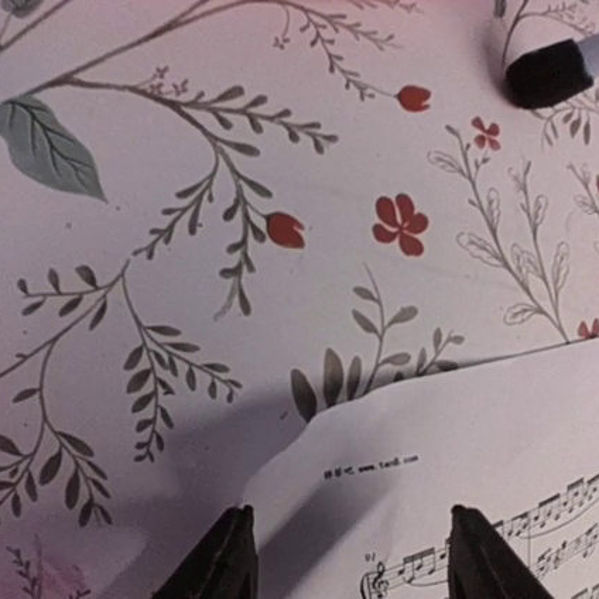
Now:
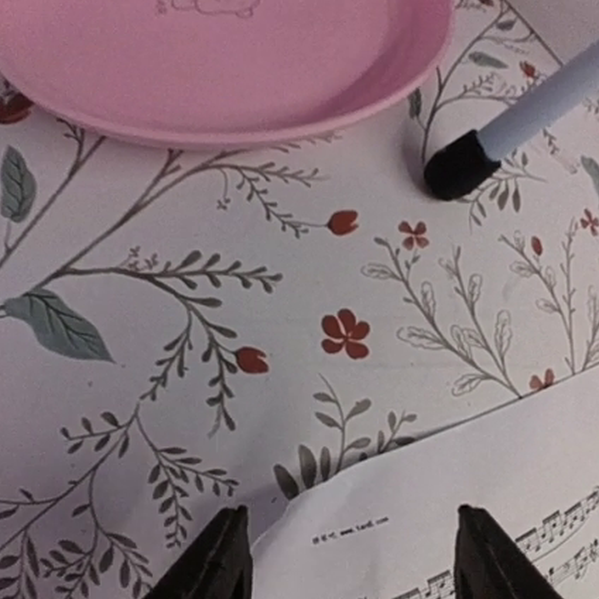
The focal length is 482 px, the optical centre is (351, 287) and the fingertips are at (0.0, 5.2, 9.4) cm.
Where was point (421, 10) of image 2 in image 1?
out of view
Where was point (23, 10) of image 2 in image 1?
out of view
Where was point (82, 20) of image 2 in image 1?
out of view
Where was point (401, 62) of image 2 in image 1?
out of view
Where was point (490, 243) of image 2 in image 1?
[559, 168]
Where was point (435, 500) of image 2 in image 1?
[471, 444]
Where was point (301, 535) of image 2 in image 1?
[312, 466]
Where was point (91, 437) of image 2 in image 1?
[56, 296]
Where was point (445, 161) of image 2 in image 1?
[537, 63]
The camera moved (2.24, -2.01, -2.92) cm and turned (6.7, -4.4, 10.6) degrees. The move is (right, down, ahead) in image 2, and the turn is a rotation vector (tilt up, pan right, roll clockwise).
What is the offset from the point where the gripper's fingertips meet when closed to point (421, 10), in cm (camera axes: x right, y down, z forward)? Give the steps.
In image 1: out of view, so can't triangulate
Depth ≈ 18.9 cm
Right of the camera ≈ 3.1 cm
Down from the camera ≈ -12.3 cm
From the fingertips = (right, down, depth) - fingertips = (3.1, -12.3, 18.9) - (0.0, 5.2, 9.4) = (3.1, -17.5, 9.5) cm
Between the fingers? no
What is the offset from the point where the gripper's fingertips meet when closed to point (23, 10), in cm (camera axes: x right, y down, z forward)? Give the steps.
In image 1: out of view, so can't triangulate
Depth ≈ 13.8 cm
Right of the camera ≈ -13.0 cm
Down from the camera ≈ -11.0 cm
From the fingertips = (right, down, depth) - fingertips = (-13.0, -11.0, 13.8) - (0.0, 5.2, 9.4) = (-13.0, -16.2, 4.4) cm
Between the fingers? no
